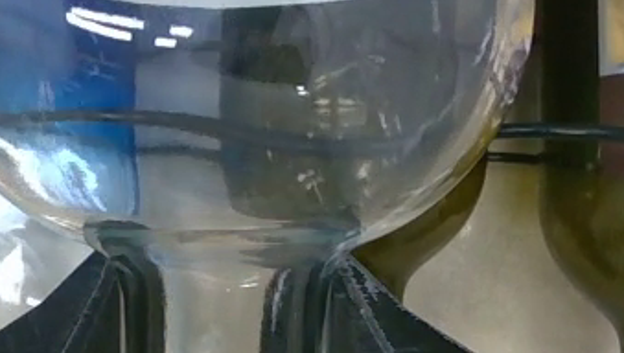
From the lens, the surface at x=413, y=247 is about 22.5 cm away.
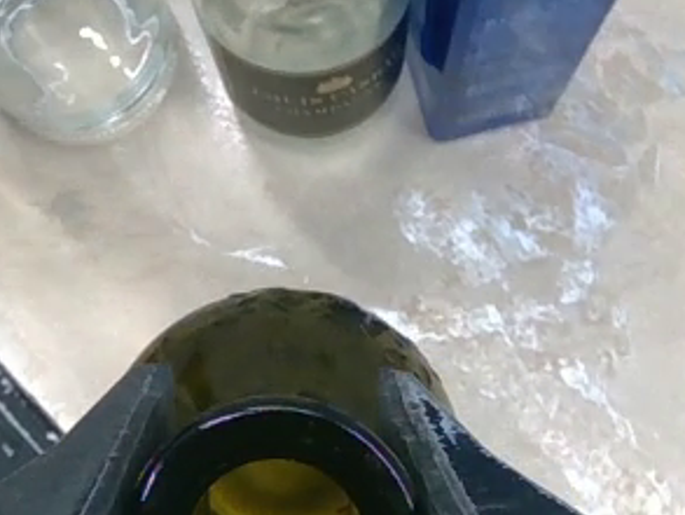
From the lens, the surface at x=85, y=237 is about 46.7 cm away.
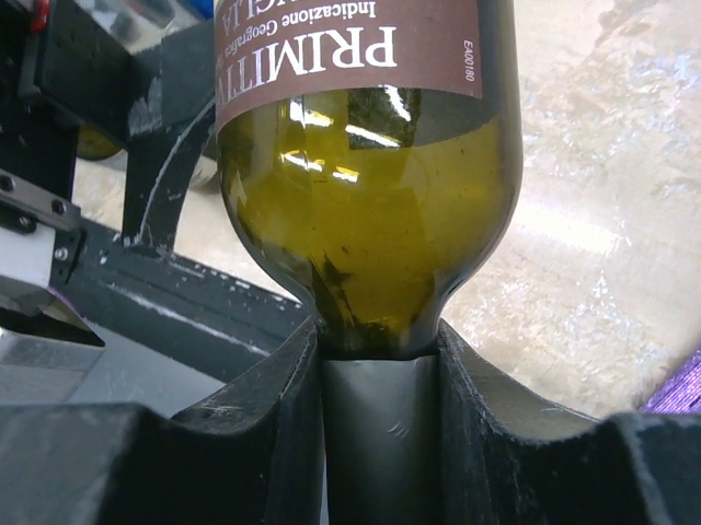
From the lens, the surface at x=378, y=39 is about 8.5 cm away.
